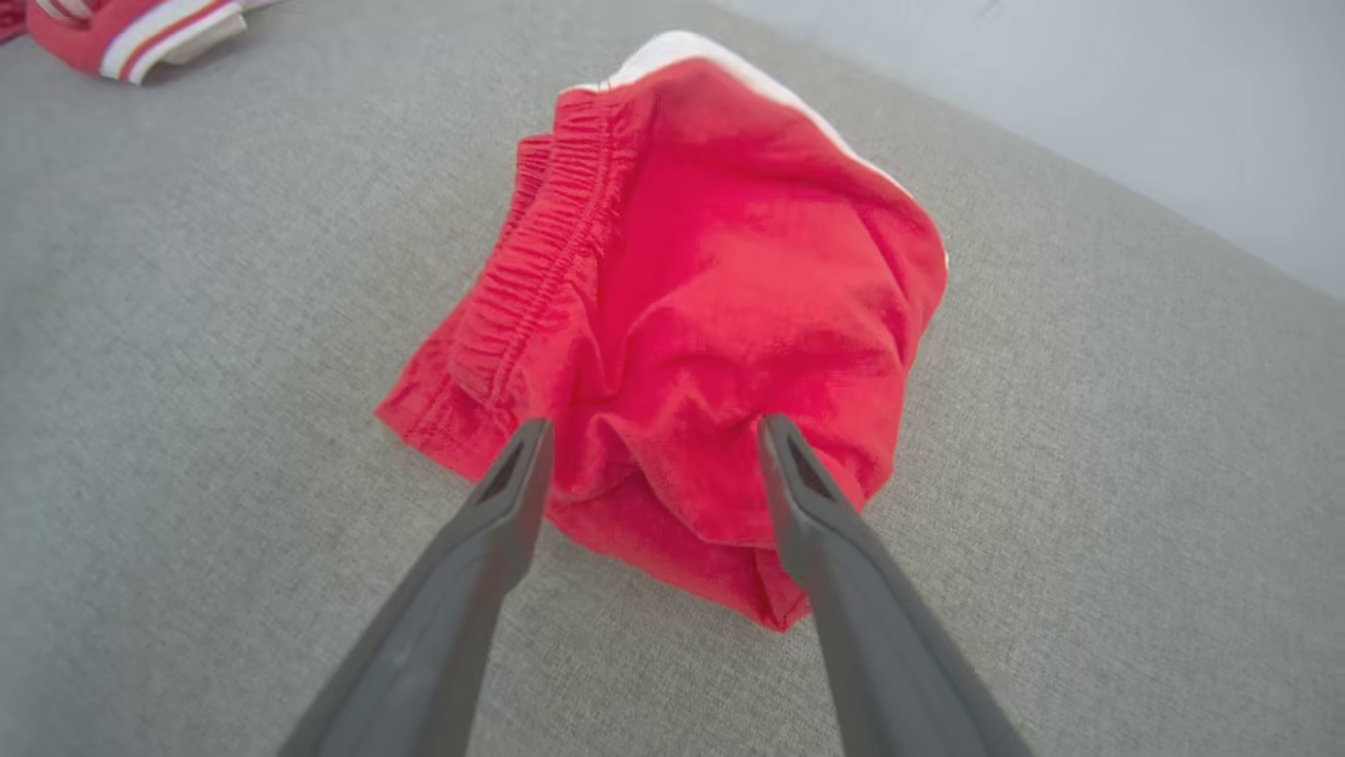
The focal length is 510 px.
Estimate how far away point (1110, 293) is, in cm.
22.3
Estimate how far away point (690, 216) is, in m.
0.170
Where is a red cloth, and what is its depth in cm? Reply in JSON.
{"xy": [707, 292], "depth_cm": 14.8}
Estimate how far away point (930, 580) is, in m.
0.165
